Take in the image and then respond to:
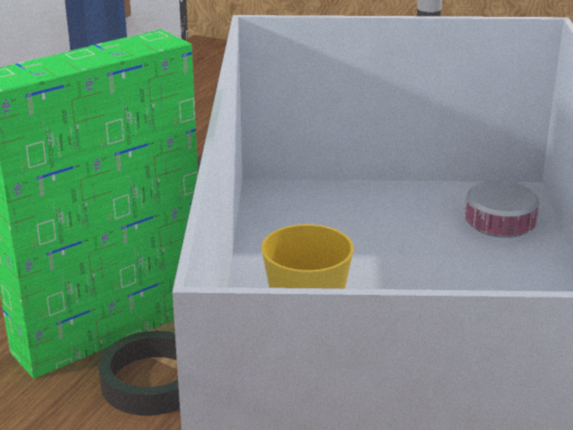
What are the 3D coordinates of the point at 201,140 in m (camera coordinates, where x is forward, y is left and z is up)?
(1.444, 0.119, 0.105)

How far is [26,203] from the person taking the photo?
896mm

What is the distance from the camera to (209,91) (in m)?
1.60

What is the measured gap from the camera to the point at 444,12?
1.61m

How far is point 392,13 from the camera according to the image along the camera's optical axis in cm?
165.0

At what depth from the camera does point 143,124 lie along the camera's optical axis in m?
0.94

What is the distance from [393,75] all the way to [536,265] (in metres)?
0.29

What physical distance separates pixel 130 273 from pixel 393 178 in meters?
0.45

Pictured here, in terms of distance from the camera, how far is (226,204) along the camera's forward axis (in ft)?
3.57

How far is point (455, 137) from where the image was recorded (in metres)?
1.30

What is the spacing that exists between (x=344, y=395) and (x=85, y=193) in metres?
0.33

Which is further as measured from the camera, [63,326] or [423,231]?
[423,231]

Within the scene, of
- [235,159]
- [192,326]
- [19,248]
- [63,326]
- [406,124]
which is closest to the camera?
[192,326]

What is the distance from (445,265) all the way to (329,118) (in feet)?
0.85

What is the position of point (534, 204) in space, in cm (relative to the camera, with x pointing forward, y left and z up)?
(120.1, -29.0, 1.2)

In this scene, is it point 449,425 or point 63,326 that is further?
point 63,326

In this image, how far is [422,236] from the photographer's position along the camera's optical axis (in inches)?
47.40
